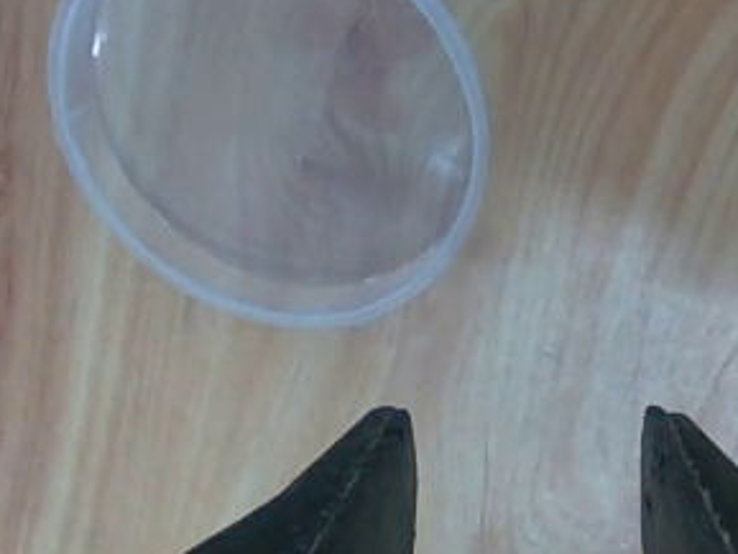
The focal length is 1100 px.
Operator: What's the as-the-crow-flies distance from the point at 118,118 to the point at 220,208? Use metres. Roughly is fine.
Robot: I'd say 0.02 metres.
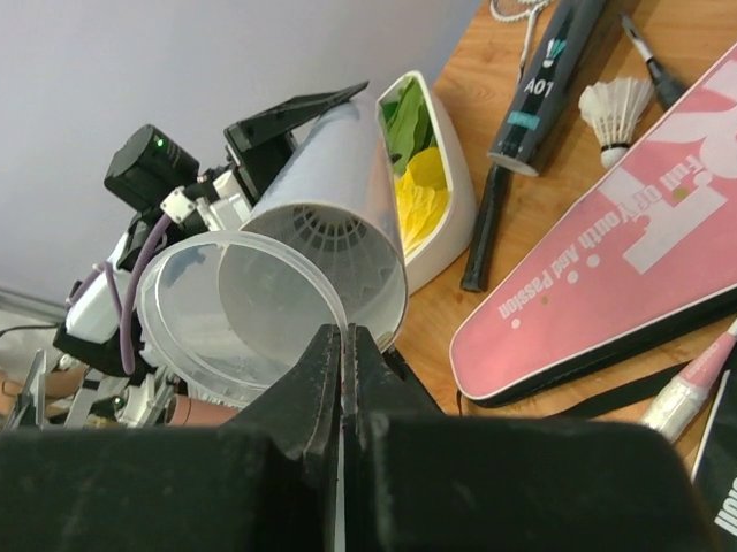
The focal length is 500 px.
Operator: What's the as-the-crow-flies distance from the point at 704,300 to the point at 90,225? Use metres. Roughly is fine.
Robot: I'd say 0.85 metres.
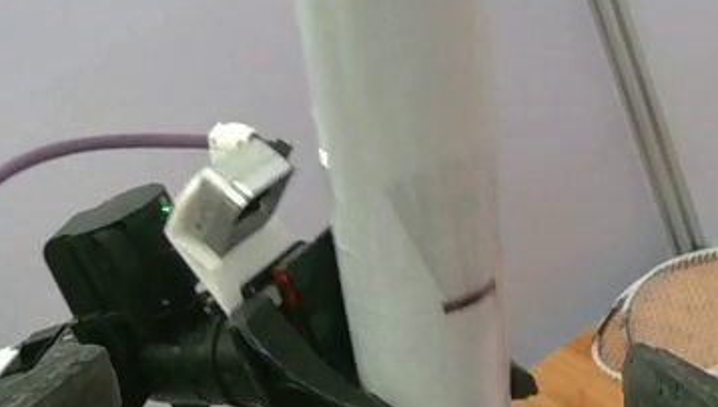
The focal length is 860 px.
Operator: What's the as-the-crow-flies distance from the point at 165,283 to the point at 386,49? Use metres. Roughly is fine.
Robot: I'd say 0.21 metres.
